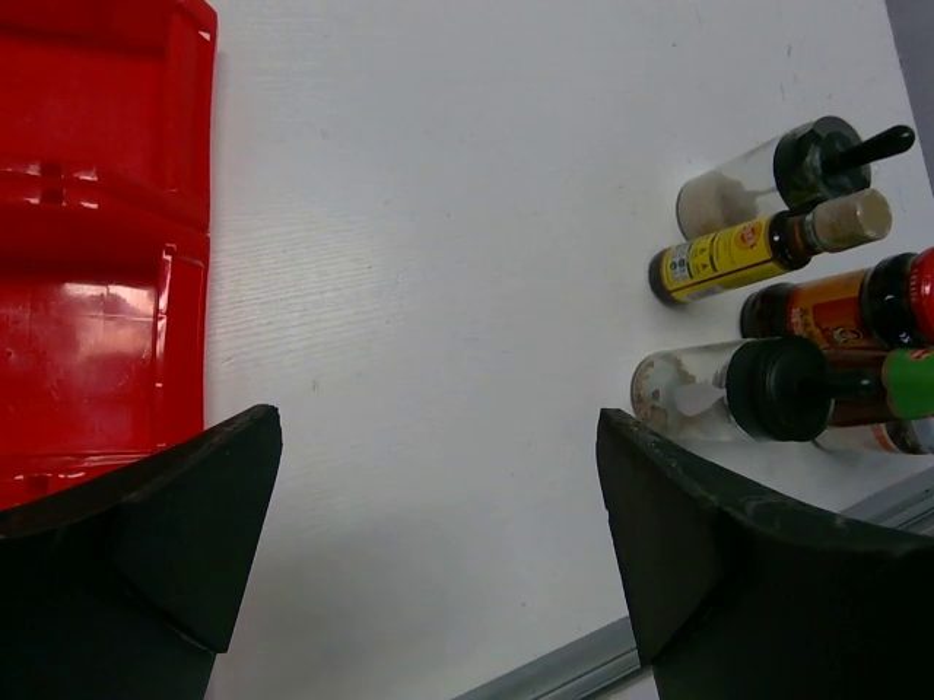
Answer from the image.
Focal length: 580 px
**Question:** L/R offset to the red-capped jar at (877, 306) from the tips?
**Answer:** 27.1cm right

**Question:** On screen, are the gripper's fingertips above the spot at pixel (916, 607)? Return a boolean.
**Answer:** true

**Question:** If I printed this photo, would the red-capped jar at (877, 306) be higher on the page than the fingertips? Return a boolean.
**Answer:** true

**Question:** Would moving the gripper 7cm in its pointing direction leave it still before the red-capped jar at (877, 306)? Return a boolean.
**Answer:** true

